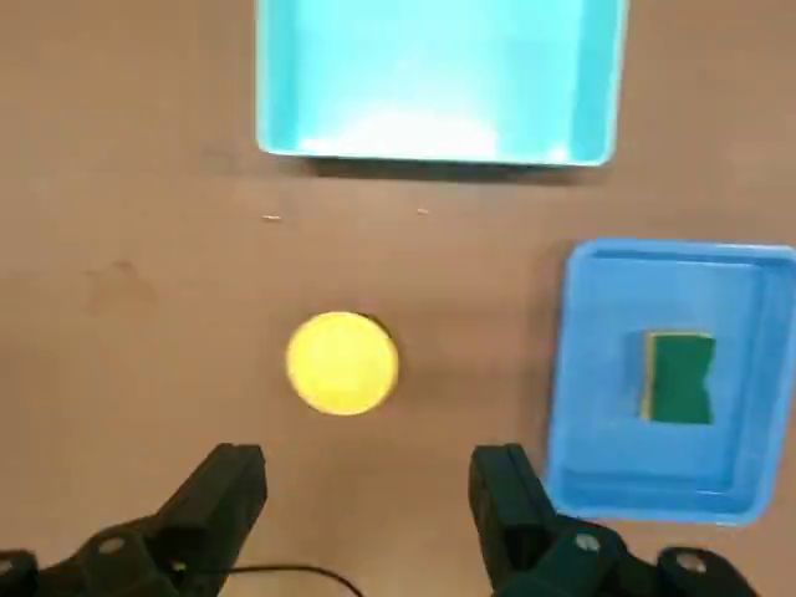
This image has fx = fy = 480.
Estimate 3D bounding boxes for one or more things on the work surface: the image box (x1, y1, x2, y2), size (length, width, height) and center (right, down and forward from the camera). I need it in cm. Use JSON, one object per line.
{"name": "yellow round disc", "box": [286, 312, 398, 415], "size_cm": [12.0, 11.8, 4.1], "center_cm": [-6.3, 7.0, 55.7]}

